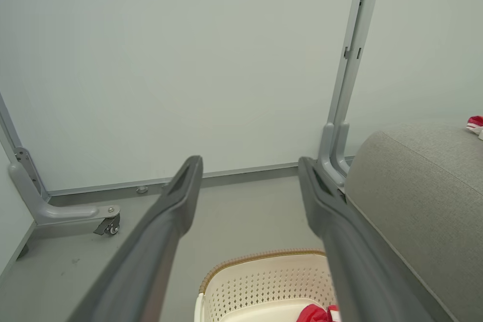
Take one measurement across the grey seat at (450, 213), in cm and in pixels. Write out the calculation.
Real span ≈ 39.1 cm
Endpoints: (450, 127), (450, 314)
Apparent span = 314 − 127 = 187 px
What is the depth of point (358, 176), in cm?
64.5
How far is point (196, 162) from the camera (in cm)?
9.2
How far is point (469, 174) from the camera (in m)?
0.423
